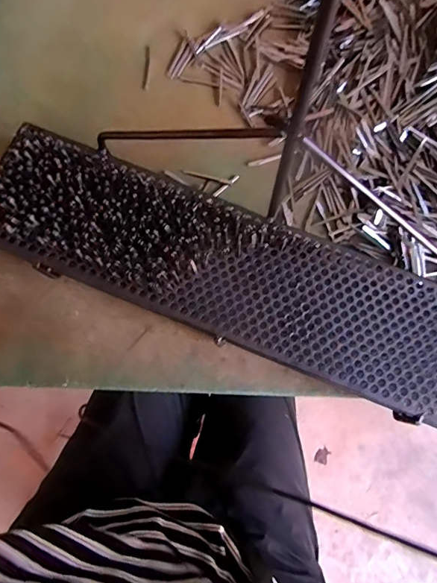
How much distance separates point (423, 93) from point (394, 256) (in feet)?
0.642

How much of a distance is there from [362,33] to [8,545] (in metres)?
0.657

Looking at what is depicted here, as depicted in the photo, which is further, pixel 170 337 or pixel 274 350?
pixel 170 337

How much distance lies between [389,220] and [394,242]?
29mm

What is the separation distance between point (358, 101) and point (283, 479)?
477 millimetres

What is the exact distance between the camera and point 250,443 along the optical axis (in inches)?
20.13

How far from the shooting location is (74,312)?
1.666ft

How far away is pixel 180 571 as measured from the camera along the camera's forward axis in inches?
14.02

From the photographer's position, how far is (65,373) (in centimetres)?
49.4

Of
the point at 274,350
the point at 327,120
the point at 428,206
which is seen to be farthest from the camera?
the point at 327,120

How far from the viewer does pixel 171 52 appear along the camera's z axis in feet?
1.885

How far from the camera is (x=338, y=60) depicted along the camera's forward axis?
53.3 cm

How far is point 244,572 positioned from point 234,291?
27.8cm

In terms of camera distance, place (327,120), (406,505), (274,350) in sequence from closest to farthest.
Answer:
(274,350)
(327,120)
(406,505)

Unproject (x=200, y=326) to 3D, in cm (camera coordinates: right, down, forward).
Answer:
(-1.8, 3.6, 44.1)

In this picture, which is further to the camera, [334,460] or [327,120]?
[334,460]

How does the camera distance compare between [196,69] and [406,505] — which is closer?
[196,69]

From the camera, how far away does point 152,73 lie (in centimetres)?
57.1

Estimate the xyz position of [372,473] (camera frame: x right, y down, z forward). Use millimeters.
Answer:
(374, 439, 992)

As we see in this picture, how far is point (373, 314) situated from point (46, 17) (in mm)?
596

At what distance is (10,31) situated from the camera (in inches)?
22.94

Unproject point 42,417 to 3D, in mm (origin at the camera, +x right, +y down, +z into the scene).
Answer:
(-427, 308, 1048)

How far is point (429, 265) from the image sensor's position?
0.497 meters
